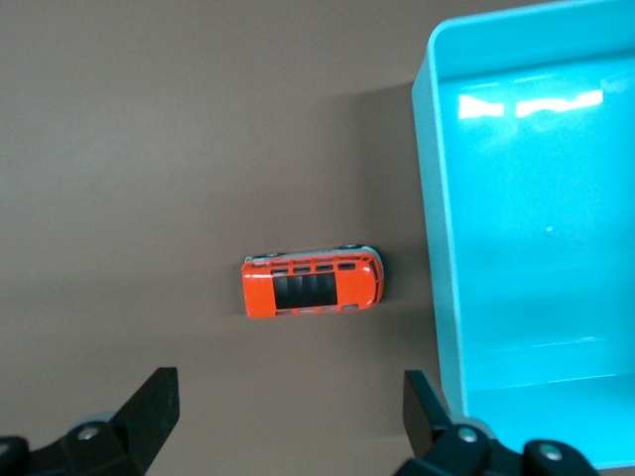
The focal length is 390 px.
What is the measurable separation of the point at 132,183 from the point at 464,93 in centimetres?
31.3

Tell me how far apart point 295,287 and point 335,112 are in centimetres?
15.9

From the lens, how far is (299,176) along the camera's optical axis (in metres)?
0.352

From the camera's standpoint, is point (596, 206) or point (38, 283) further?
point (38, 283)

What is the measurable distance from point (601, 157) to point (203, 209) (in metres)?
0.365

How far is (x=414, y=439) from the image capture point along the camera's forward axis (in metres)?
0.131

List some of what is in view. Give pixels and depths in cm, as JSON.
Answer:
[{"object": "bus", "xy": [312, 288], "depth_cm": 31.0}]

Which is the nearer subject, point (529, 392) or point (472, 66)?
point (472, 66)

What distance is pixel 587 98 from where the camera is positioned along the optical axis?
0.335 metres

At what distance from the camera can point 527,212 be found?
35.0 centimetres

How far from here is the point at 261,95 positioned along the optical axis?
0.343 m

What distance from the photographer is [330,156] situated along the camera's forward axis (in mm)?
349

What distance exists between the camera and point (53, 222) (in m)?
0.363

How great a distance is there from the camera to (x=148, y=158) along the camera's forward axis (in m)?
0.352

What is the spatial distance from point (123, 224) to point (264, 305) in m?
0.163

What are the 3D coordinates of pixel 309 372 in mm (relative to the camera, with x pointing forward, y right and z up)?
(377, -11, -131)

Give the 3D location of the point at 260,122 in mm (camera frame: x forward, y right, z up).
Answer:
(346, -54, 106)
